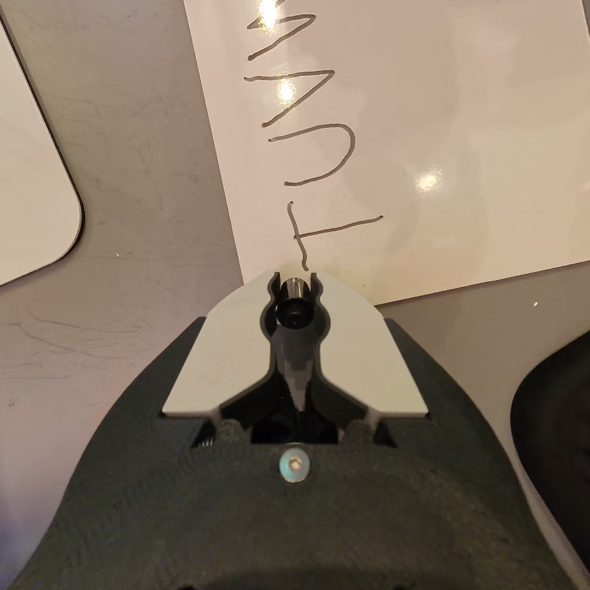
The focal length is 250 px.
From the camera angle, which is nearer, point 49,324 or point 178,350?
point 178,350

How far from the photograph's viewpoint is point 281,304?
0.116 m

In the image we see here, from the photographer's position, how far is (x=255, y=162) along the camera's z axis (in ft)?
0.488

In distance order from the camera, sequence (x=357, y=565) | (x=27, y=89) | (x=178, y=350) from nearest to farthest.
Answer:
(x=357, y=565)
(x=178, y=350)
(x=27, y=89)

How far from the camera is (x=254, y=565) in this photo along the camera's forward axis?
0.038 m

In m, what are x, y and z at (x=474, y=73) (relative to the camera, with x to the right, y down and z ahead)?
(0.107, -0.131, 0.147)

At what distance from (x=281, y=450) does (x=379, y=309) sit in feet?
0.372

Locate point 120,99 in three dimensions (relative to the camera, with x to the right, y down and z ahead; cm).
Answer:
(-10.5, -11.8, 14.9)

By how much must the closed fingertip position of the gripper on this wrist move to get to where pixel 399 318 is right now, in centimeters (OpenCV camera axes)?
(6.2, 2.5, 0.5)

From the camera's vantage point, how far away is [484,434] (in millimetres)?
58

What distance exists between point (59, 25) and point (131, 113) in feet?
0.224

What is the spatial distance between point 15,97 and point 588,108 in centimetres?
33.9

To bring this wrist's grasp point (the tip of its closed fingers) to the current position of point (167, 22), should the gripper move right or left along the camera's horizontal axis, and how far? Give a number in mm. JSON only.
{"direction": "left", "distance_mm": 77}

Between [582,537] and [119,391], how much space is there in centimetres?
27.1

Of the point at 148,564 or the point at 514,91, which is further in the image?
the point at 514,91

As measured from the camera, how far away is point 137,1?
0.149m

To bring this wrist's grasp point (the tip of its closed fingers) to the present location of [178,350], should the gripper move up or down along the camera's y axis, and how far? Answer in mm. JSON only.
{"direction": "down", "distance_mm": 28}

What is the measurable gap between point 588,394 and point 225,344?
0.612 ft

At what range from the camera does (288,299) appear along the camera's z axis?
0.114m

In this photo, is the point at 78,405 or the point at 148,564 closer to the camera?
the point at 148,564

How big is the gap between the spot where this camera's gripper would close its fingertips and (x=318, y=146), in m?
0.080

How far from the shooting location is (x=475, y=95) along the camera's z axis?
0.482 ft

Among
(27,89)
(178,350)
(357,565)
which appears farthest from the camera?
(27,89)

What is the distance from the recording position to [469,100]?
0.482 ft

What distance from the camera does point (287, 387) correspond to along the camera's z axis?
0.147 metres

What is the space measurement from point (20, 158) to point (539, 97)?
12.16 inches

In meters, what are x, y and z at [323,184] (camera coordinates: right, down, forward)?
(0.017, -0.066, 0.148)
